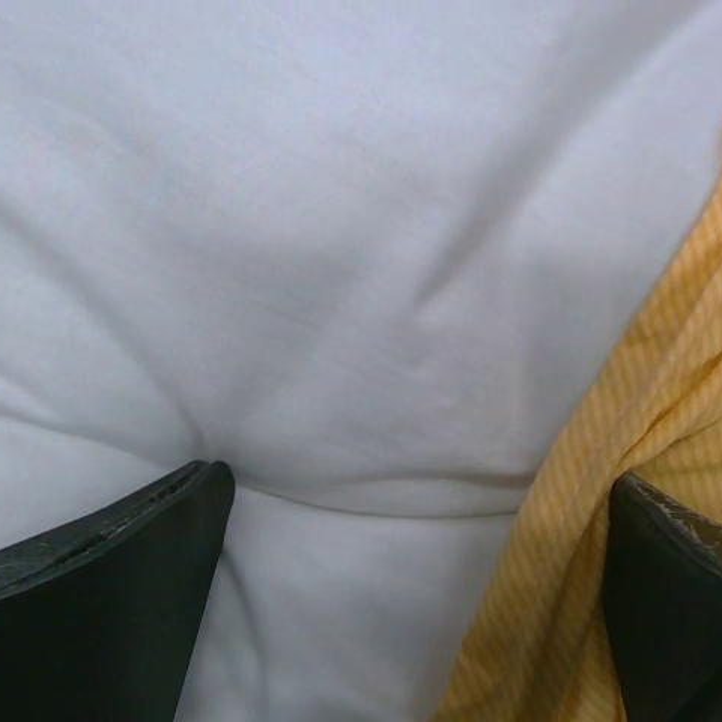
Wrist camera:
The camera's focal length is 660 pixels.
my fingertips and the white pillow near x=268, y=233: how far apart? Report lengths in mm. Format: JSON
=> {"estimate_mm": 60}
